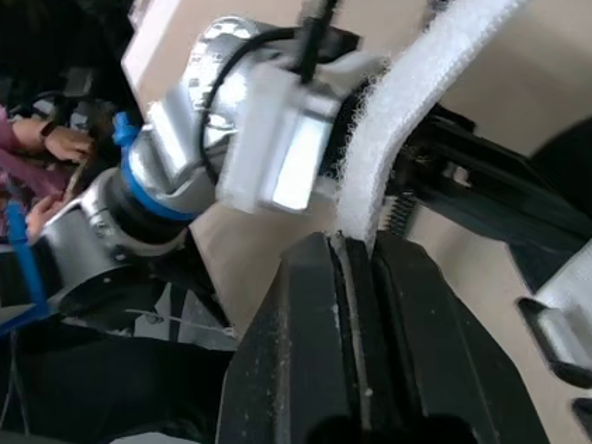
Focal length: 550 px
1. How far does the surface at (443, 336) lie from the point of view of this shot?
6.6 centimetres
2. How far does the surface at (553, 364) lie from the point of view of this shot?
16.5 centimetres
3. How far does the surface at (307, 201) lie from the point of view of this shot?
16.5 centimetres
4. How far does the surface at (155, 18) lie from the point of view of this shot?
69.9 centimetres
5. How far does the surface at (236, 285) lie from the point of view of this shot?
36.8 centimetres
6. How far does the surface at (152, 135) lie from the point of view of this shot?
29.1 centimetres
